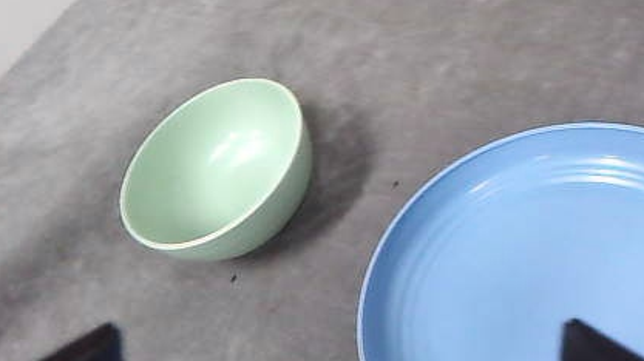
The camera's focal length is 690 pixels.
Is the gap between the fingertips and the green bowl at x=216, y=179 smaller than 20cm?
No.
Is the gap between the fingertips and the plate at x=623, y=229 smaller than 63cm?
Yes.
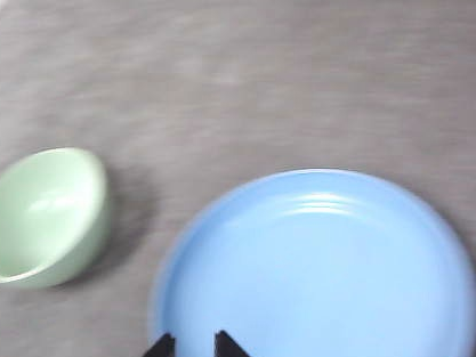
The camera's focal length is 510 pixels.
Is the gap between the fingertips and the green bowl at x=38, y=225 smaller than 100cm?
Yes.
Is the gap between the fingertips and the plate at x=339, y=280 smaller than 33cm?
Yes.
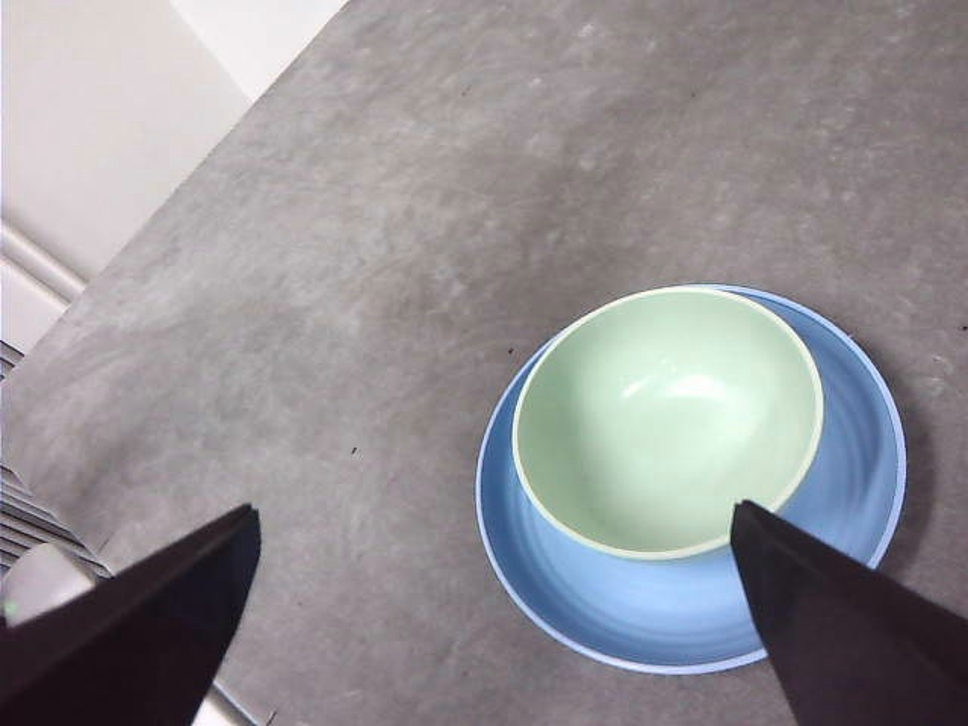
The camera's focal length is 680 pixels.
Is the gap between the fingertips and the plate at x=673, y=616 smaller than 40cm?
Yes.
Is the gap between the fingertips and the green bowl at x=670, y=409 smaller than 50cm?
Yes.
